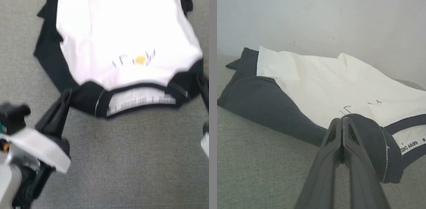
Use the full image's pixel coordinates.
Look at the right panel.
Does the spot at (268,54) sit beyond the 50 centimeters mark from the camera?

no

Let me know the depth of the spot at (393,6). Tell me briefly.

About 46.7 centimeters.

Can you tell if the spot at (343,28) is closer to the camera than the spot at (295,77)?

no

Report the depth value at the spot at (239,196). Tell me briefly.

Looks like 17.2 centimeters.

Which of the two, the spot at (270,13) or the spot at (283,74), is further from the camera? Answer in a sentence.

My answer is the spot at (270,13).

What's the spatial distance between the spot at (283,74) and the spot at (239,196)? Tell me briefly.

About 21.7 centimeters.

